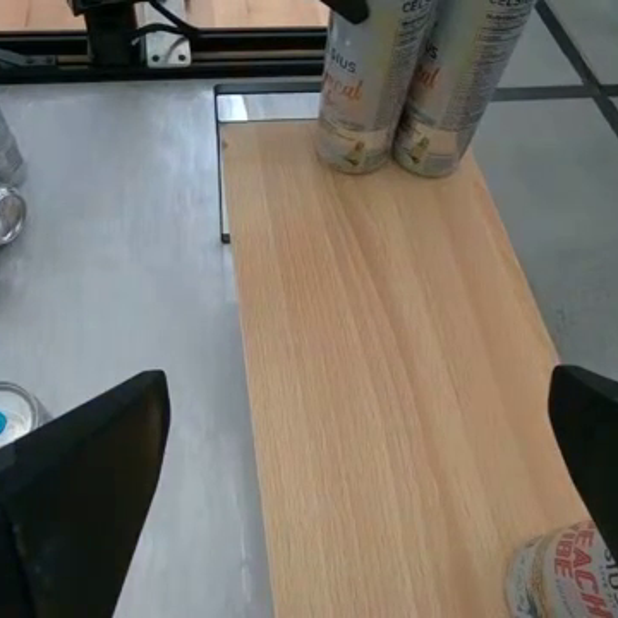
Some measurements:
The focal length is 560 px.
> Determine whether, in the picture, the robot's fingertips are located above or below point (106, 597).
above
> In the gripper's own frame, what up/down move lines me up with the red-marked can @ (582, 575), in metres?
down 0.118 m
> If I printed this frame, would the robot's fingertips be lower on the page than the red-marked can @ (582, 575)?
no
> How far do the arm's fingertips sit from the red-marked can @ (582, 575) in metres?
~0.168 m
